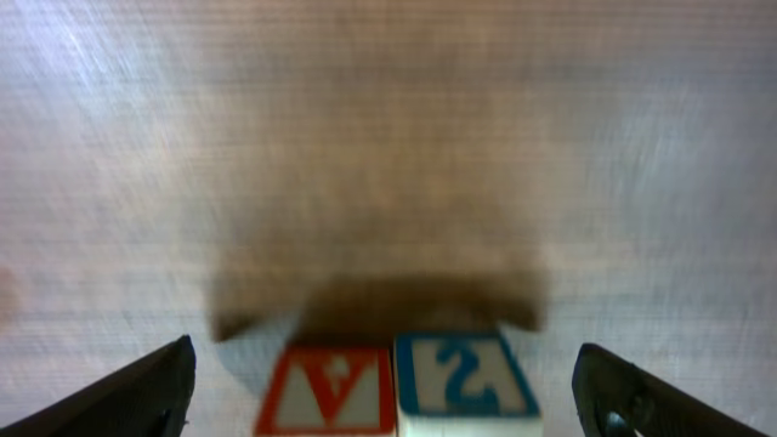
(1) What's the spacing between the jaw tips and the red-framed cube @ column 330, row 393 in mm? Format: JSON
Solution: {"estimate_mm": 15}
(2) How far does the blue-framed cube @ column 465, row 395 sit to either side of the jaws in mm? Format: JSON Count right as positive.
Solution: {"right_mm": 17}
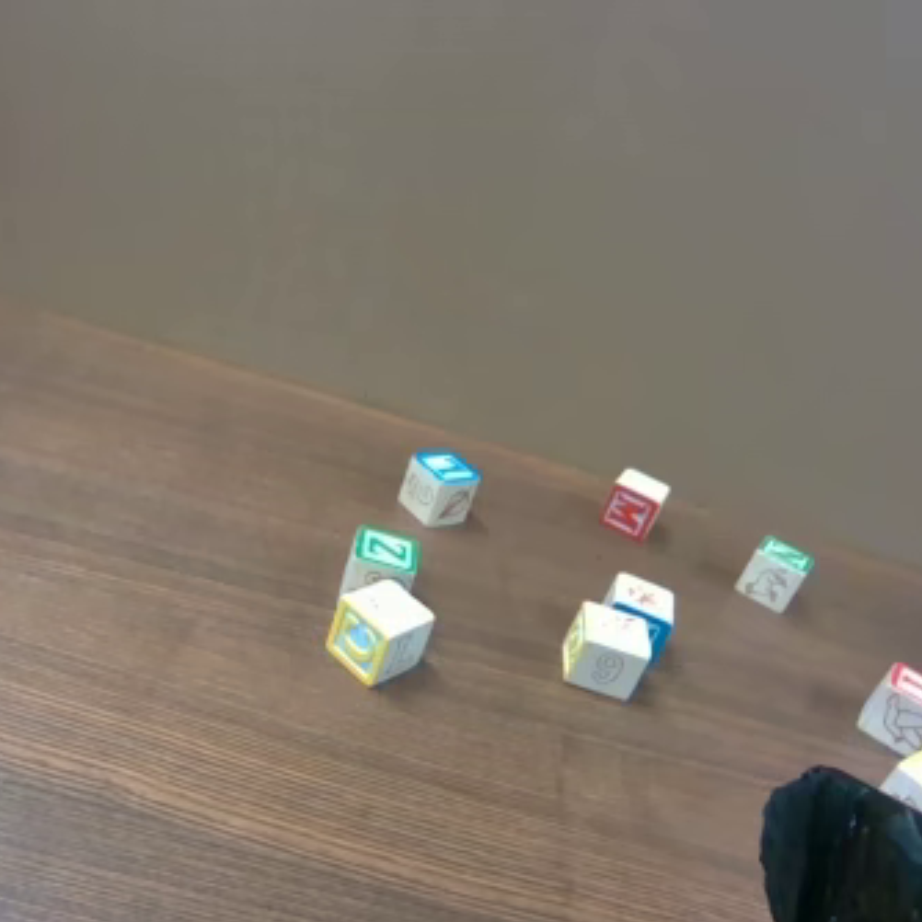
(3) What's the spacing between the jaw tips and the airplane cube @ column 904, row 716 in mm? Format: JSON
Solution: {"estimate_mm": 433}
